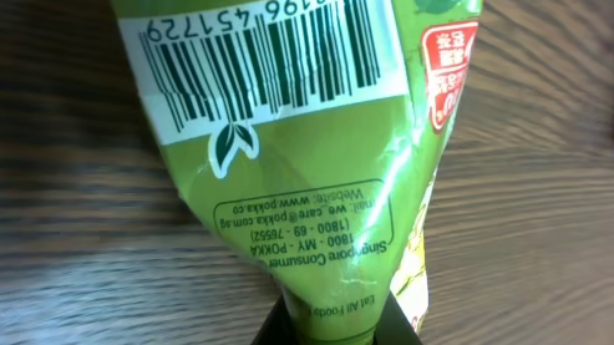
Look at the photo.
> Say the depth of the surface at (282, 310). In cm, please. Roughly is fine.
roughly 8 cm
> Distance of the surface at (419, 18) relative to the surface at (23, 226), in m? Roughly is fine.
roughly 0.09 m
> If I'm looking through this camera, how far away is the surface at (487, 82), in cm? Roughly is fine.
roughly 16 cm
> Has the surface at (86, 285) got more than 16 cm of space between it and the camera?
nope
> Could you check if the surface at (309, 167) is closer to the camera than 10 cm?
yep
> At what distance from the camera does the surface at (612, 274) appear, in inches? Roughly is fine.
roughly 12 in
